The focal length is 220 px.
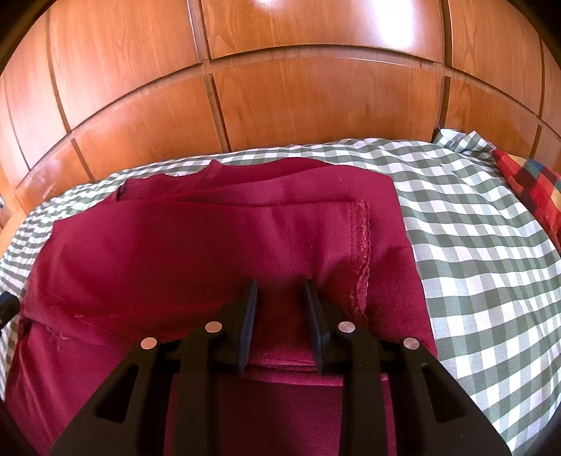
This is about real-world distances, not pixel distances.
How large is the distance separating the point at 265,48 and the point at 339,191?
0.834 ft

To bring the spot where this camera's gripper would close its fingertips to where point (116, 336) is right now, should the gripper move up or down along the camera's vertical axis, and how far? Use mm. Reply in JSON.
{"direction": "down", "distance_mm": 25}

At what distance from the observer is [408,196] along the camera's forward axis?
0.584ft

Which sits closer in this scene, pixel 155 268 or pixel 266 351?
pixel 266 351

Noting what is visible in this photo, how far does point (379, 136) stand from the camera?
1.023 feet

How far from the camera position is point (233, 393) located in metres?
0.09

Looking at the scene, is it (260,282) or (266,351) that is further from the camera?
(260,282)

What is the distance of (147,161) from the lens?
357 millimetres

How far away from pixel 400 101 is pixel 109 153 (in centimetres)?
57.0

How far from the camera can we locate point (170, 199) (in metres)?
0.15

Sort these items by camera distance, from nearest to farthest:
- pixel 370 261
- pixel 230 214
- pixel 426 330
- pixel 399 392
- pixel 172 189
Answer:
pixel 399 392 < pixel 426 330 < pixel 370 261 < pixel 230 214 < pixel 172 189

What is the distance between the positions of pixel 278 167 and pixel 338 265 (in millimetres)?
111

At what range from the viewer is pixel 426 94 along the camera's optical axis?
0.795 feet

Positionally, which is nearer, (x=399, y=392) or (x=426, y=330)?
(x=399, y=392)

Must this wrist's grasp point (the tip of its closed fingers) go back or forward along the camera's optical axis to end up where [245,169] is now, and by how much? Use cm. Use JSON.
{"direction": "forward", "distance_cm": 6.5}

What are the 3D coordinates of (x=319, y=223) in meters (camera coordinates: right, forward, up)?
(0.023, 0.125, 0.006)

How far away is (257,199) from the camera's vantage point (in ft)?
0.49

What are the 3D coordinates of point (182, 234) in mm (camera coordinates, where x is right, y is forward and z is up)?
(-65, 133, -1)

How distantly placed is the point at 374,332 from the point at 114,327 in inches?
5.84

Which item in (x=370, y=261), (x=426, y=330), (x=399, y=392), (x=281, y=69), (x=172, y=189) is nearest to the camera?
(x=399, y=392)

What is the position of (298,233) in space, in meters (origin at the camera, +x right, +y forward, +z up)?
(0.010, 0.127, 0.000)

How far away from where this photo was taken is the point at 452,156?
21.4cm

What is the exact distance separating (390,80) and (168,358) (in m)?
0.40

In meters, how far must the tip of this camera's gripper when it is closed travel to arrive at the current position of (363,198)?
0.09

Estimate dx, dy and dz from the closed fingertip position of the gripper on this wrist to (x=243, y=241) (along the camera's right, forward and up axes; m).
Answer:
(-0.023, 0.000, 0.032)

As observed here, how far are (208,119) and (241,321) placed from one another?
334 mm

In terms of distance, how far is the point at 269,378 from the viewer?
3.49 inches
